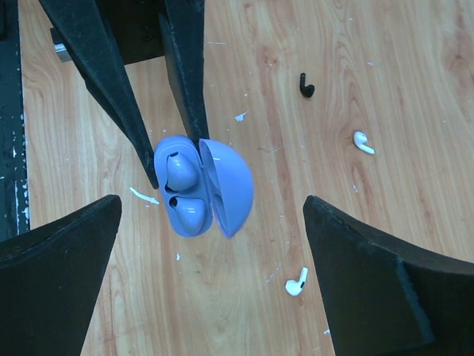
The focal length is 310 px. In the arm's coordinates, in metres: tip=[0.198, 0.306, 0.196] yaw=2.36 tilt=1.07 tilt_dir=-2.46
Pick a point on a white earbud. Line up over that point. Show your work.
White earbud: pixel (360, 137)
Where the gripper would land: (211, 203)
Gap right in the picture ~ 0.205 m
Gap up in the picture ~ 0.090 m
Picture right, in the arm's axes = (cos(yaw), sin(yaw)) = (cos(2.36), sin(2.36)) = (-0.710, 0.704)
Picture up, in the arm's axes = (-sin(yaw), cos(yaw)) = (-0.704, -0.710)
Move = gap right * picture right + gap up * picture up = 0.205 * (-0.710, 0.704) + 0.090 * (-0.704, -0.710) = (-0.209, 0.080) m
Goal = tip + move = (0.198, 0.306) + (-0.209, 0.080) = (-0.011, 0.386) m
Distance to move = sqrt((-0.209)**2 + 0.080**2) = 0.224 m
Lined up already (within 0.02 m)? 0.224 >= 0.02, so no
